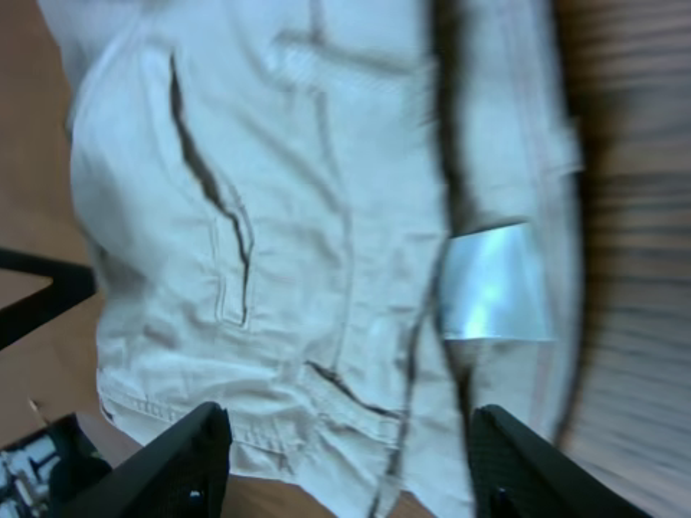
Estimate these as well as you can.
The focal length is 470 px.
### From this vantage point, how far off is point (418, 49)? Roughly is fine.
0.13 meters

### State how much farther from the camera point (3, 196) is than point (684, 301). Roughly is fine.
0.60 meters

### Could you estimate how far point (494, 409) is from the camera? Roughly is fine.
0.09 meters

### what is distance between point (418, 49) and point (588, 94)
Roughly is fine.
0.05 meters

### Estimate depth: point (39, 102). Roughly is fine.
0.48 meters

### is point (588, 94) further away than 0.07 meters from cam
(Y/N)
Y

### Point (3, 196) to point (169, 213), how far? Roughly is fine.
0.68 meters

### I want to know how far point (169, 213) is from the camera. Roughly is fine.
0.22 meters

